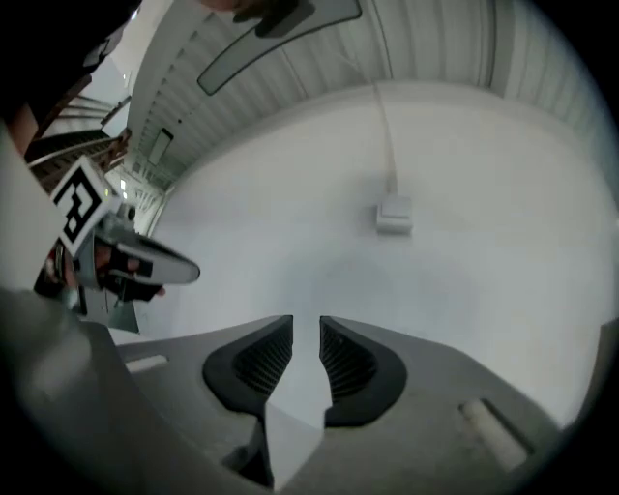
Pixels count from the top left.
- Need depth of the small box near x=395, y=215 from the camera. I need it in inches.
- 11.9 in from the camera.
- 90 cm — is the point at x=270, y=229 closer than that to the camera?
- yes
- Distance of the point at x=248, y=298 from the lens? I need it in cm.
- I'd say 45.2 cm.
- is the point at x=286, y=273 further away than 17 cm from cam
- yes
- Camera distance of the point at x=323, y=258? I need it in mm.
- 389 mm.
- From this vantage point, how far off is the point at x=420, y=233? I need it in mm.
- 302 mm from the camera.
